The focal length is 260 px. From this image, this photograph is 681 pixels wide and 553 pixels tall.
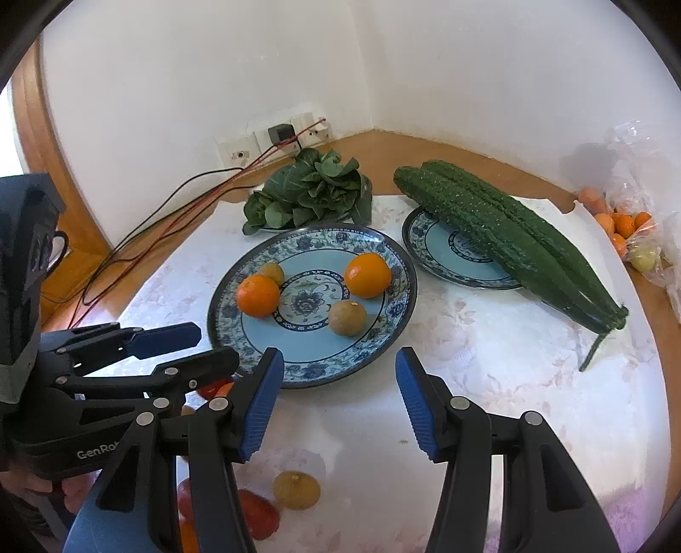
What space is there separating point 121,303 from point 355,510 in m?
0.395

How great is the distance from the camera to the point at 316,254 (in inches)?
10.06

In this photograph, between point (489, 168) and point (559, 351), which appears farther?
point (489, 168)

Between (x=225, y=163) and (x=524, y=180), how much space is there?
0.598m

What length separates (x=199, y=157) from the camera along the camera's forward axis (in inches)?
18.16

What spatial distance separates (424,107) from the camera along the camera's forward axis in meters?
0.467

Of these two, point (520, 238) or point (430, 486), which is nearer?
point (430, 486)

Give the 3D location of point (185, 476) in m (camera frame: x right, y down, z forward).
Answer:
(-0.109, 0.134, 0.122)

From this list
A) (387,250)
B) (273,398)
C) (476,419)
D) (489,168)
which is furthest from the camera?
(489,168)

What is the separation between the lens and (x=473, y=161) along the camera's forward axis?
15.78 inches

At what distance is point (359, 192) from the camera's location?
275 millimetres

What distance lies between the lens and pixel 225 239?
12.93 inches

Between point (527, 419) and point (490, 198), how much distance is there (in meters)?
0.215

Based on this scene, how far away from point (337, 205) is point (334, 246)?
0.183ft

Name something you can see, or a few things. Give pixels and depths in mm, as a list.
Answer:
- tan fruit (297, 489): 102 mm
- large blue patterned plate (396, 294): 197 mm

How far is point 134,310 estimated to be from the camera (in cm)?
26.2

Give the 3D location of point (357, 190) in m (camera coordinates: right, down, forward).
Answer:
(0.017, -0.104, 0.273)

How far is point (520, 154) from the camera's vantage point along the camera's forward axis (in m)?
0.346
